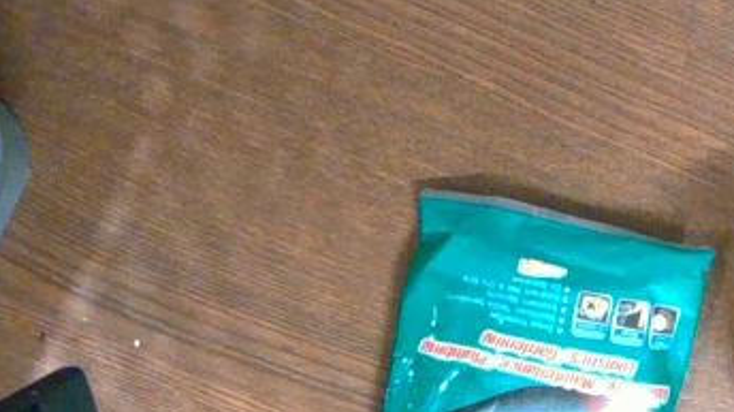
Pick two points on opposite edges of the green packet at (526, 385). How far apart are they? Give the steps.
True span ≈ 12.7 cm
Edge pixels: (393, 362), (671, 411)
Apparent span = √((671 - 393)² + (411 - 362)²) = 282 px
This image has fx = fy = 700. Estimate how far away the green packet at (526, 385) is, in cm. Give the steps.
Distance = focal length · true span / apparent span = 700 · 12.7 / 282 = 31.5 cm
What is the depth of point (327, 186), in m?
0.336
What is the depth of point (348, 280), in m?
0.332
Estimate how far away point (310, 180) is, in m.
0.336
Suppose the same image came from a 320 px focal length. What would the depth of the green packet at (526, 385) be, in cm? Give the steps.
Distance = focal length · true span / apparent span = 320 · 12.7 / 282 = 14.4 cm
